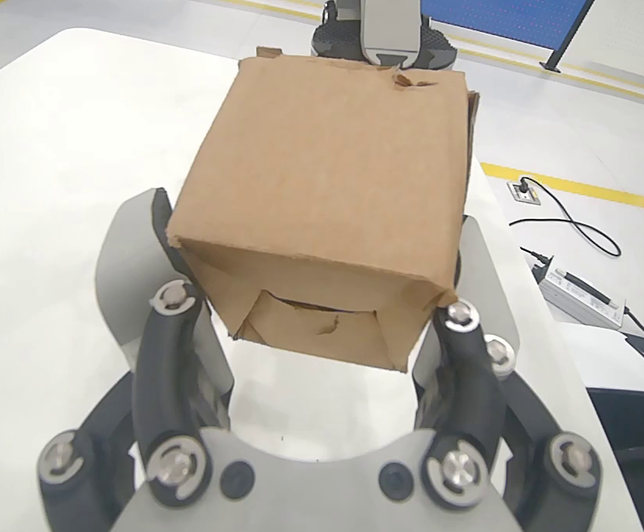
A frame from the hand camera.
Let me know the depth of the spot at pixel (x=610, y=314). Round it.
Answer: approx. 110 cm
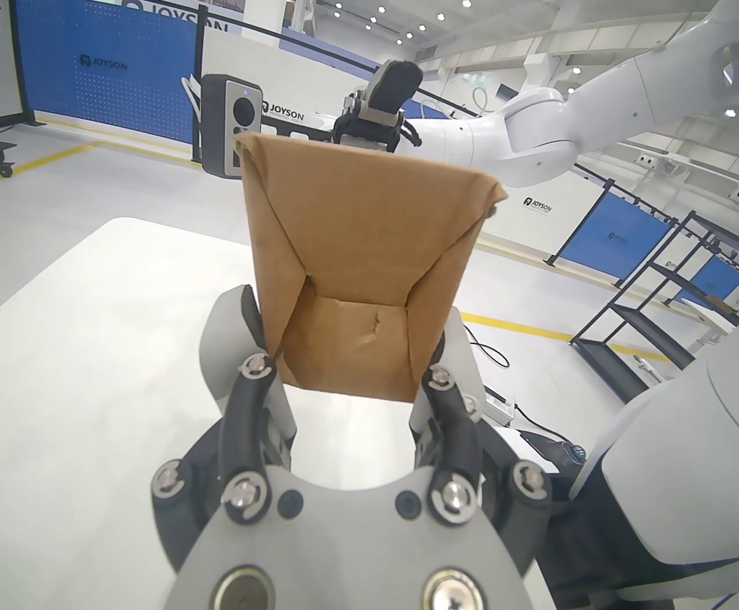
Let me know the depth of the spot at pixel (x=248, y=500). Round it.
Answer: approx. 6 cm
